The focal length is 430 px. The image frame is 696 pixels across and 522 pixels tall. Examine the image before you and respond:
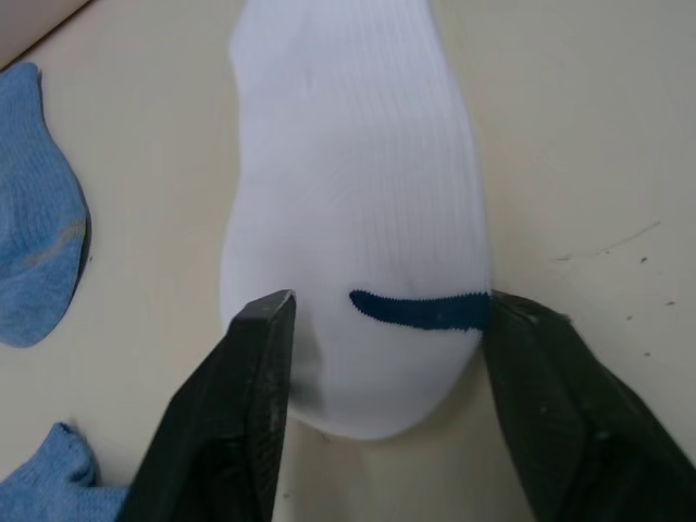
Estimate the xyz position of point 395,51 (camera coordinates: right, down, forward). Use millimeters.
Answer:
(12, -55, 111)

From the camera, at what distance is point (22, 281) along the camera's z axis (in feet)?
0.60

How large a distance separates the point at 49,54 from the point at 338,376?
28.9 centimetres

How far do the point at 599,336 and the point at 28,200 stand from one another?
23.4 centimetres

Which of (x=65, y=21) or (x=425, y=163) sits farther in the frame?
(x=65, y=21)

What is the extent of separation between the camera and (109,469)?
0.13 metres

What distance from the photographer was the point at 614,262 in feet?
0.29

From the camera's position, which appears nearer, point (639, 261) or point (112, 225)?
point (639, 261)

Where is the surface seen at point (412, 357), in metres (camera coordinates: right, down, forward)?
(0.014, 0.020, 0.091)

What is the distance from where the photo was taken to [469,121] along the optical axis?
9.9 cm

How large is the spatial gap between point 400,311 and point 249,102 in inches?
3.63

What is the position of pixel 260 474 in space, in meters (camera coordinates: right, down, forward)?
(-0.014, 0.033, 0.066)

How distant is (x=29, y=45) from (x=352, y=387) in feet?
1.06

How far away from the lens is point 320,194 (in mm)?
113

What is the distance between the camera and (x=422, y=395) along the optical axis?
89 millimetres

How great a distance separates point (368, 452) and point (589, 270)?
0.06m

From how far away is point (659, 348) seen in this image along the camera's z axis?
0.08 m

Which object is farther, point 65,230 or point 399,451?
point 65,230

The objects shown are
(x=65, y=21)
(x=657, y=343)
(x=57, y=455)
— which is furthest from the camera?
(x=65, y=21)

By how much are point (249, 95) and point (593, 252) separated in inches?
4.50

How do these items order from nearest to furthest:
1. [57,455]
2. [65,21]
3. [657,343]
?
[657,343] < [57,455] < [65,21]

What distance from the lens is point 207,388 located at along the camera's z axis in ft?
0.21

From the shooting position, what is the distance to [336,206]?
0.357 feet
